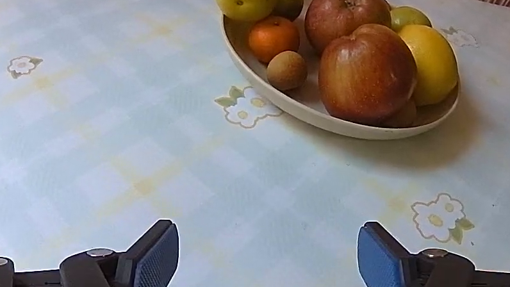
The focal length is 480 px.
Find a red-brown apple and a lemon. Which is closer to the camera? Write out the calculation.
Red-brown apple: pixel (369, 70), depth ~ 28.9 cm
Lemon: pixel (433, 52), depth ~ 33.2 cm
Depths: 28.9 < 33.2
Closer to the camera: red-brown apple
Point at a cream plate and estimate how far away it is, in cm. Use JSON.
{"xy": [308, 113], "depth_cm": 29.7}
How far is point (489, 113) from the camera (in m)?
0.389
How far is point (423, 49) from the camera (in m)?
0.333
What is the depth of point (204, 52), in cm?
35.8
